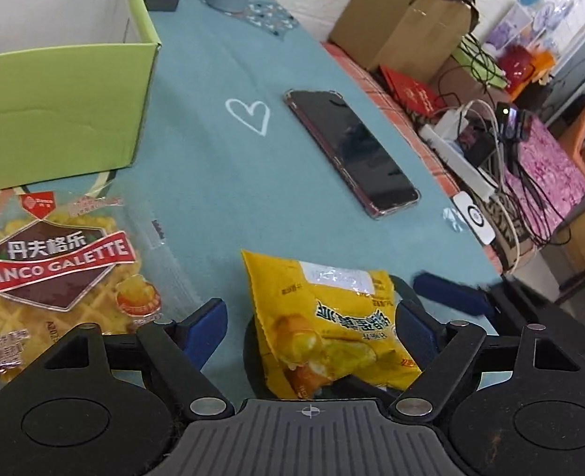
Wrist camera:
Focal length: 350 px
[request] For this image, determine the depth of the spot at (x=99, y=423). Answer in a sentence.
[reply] Relative to the camera, the spot at (x=99, y=423) sits at a depth of 5.4 cm.
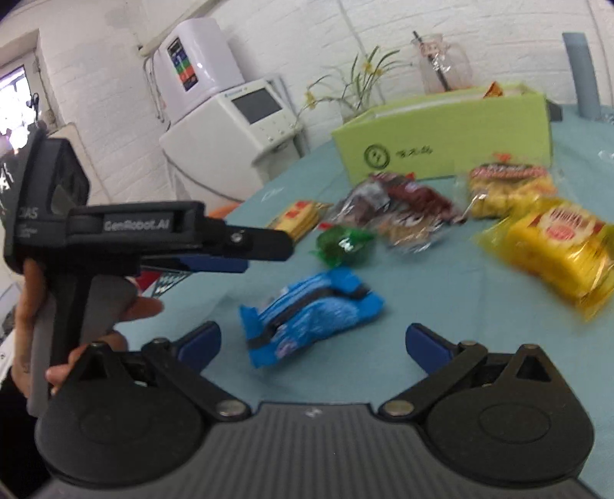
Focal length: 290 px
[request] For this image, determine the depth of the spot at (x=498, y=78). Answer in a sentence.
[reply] Relative to the camera, the spot at (x=498, y=78) sits at a depth of 49.9 cm.
